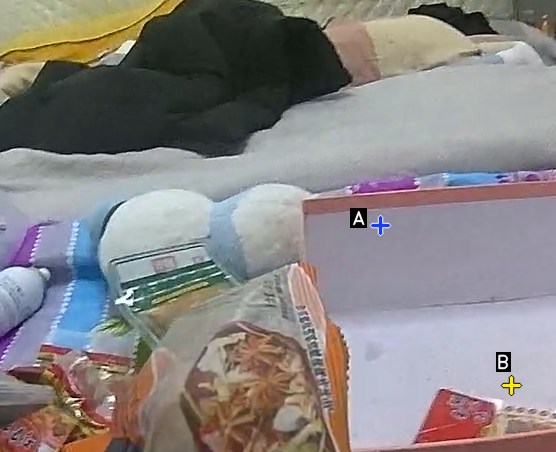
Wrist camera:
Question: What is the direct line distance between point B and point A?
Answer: Around 176 mm

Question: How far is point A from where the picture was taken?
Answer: Around 541 mm

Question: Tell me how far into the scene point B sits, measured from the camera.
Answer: Around 459 mm

